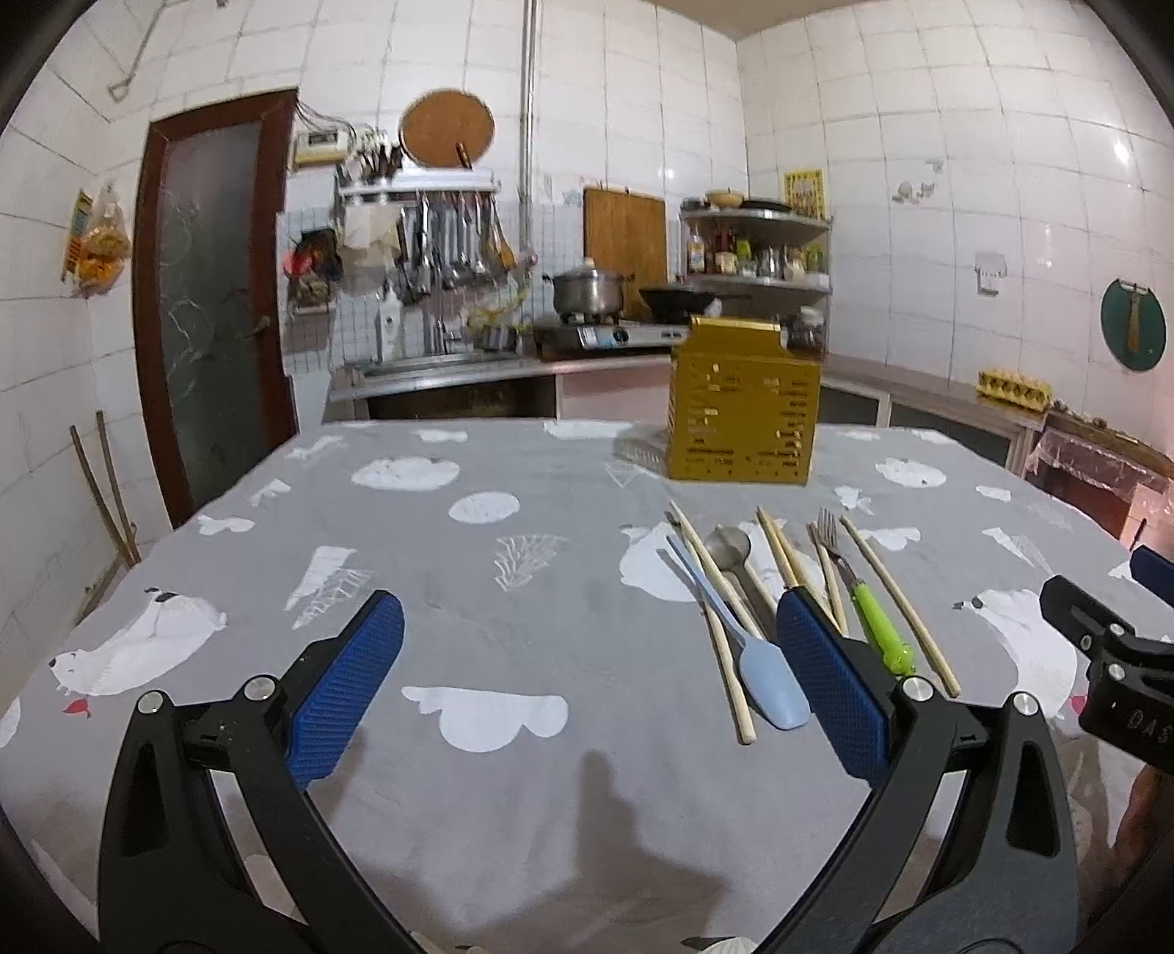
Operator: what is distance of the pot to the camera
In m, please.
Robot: Roughly 1.424 meters.
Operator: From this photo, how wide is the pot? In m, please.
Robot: Close to 0.233 meters.
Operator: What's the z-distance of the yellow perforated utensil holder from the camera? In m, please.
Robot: Roughly 0.427 meters.
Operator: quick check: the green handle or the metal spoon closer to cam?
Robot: The green handle, by the look of it.
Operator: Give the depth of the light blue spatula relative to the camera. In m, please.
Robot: About 0.189 meters.
